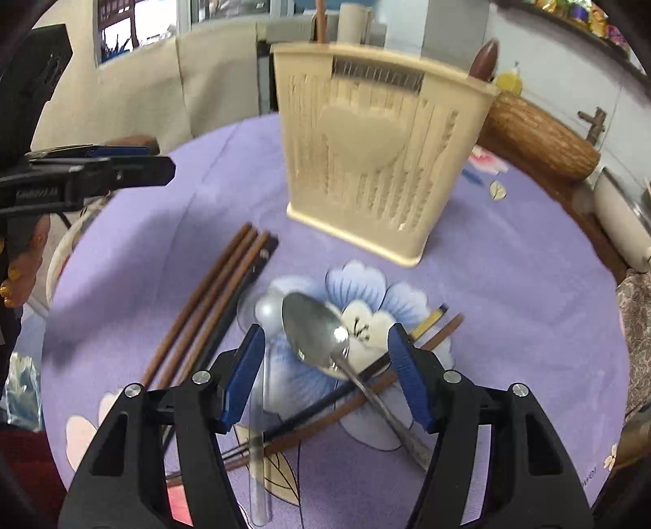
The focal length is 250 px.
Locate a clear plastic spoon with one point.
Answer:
(263, 366)

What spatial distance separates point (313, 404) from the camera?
0.136m

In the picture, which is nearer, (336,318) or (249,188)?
(336,318)

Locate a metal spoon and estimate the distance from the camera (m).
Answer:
(326,338), 0.159 m

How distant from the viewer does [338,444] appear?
0.120 m

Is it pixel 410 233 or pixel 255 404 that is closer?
pixel 255 404

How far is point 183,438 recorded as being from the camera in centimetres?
4.6

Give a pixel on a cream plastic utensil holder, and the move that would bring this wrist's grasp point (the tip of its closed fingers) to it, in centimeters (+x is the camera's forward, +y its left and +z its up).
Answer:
[379, 163], offset (2.1, -3.4, 10.0)

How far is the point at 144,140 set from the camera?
0.348 metres

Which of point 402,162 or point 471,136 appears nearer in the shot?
point 471,136

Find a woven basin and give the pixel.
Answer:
[537, 134]

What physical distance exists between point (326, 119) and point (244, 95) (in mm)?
918

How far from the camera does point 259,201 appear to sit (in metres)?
0.248

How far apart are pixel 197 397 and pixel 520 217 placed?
0.385 m

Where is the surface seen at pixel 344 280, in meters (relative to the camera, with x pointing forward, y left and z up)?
(0.193, -0.015, -0.013)

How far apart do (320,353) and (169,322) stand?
116mm

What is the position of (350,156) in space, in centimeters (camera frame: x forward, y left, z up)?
(15.7, -1.7, 7.1)

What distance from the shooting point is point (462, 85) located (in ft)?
0.284

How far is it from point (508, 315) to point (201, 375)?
226 mm

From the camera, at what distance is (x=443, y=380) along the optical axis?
0.233 ft

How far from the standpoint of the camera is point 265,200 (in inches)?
9.78
